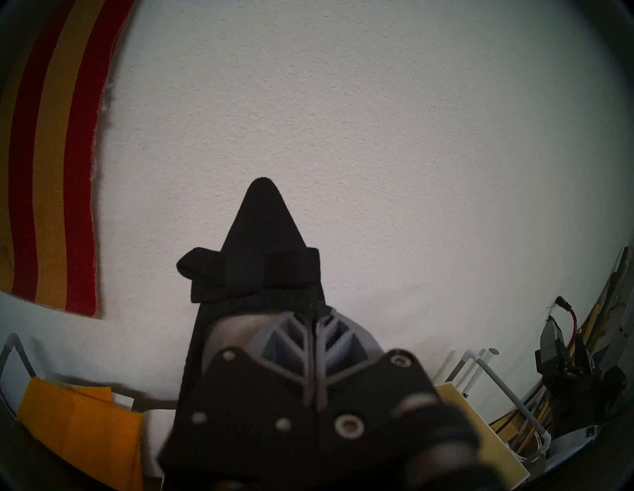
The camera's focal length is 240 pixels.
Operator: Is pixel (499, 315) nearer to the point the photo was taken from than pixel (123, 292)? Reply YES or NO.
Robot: NO
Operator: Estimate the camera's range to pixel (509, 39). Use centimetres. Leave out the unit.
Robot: 26.9
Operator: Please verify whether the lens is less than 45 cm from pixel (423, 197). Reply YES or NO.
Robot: YES
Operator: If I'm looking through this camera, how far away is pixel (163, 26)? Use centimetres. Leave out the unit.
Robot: 18.4
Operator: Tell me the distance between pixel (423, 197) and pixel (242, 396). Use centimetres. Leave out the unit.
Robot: 35.2
